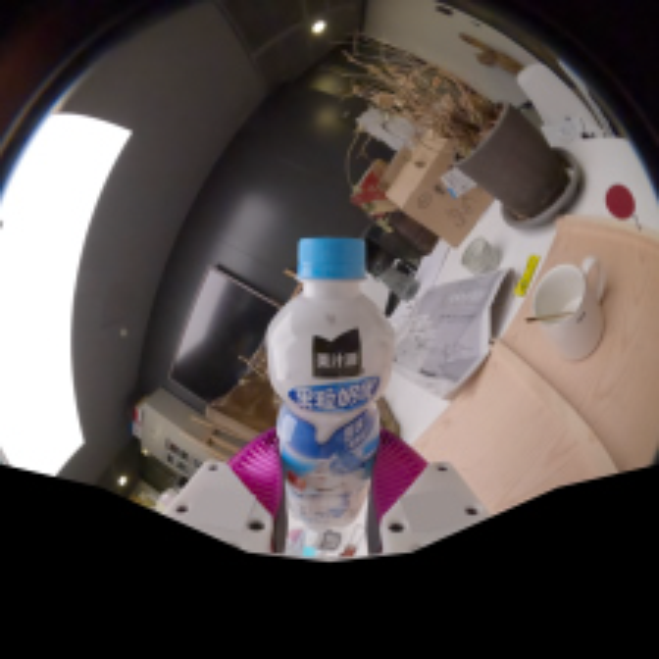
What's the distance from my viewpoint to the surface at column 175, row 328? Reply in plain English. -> 2614 mm or so.
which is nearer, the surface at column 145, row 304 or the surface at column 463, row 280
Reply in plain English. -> Should be the surface at column 463, row 280.
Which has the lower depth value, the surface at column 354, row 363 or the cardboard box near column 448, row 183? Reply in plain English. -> It's the surface at column 354, row 363.
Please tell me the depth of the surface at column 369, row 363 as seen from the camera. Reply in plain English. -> That's 94 mm.
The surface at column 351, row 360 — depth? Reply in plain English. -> It's roughly 92 mm from the lens.
